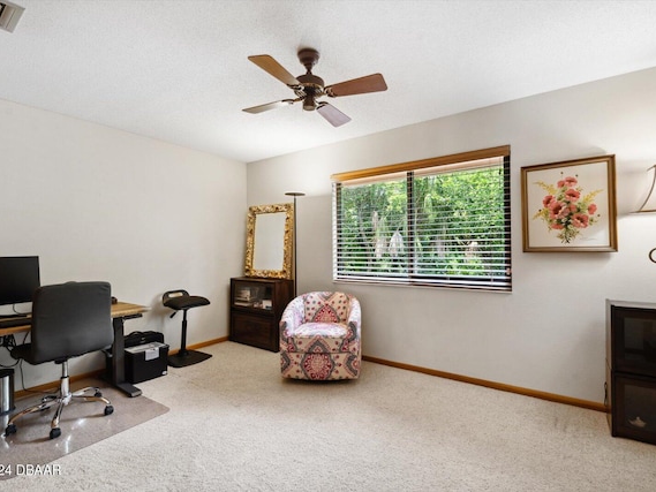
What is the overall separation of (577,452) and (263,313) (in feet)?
10.5

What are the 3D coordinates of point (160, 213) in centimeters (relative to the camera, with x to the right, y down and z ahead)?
(-193, -37, 390)

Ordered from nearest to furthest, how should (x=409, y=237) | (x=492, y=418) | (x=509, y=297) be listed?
(x=492, y=418) < (x=509, y=297) < (x=409, y=237)

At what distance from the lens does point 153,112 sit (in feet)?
10.2

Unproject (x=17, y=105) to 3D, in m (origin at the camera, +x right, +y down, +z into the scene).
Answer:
(-2.67, -1.21, 2.95)

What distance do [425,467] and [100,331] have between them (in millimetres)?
2432

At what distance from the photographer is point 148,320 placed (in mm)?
3774

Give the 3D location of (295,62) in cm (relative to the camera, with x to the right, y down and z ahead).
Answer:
(-22, -125, 228)

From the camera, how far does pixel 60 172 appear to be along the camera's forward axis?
317 cm

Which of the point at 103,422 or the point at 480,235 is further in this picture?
the point at 480,235

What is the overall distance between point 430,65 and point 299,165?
2.32m

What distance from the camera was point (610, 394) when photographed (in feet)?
7.20

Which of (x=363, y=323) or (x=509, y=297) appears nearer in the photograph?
(x=509, y=297)

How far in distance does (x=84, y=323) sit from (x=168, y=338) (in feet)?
5.28

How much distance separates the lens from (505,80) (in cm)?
246

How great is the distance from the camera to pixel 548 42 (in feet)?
6.54

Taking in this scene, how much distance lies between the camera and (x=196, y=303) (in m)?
3.70

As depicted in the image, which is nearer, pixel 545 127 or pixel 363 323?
pixel 545 127

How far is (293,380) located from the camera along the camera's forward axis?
3134 millimetres

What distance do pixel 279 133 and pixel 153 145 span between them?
148cm

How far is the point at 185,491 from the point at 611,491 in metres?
2.18

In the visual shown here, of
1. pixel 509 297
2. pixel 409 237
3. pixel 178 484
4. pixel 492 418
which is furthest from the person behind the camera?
pixel 409 237

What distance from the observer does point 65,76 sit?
2.49 meters
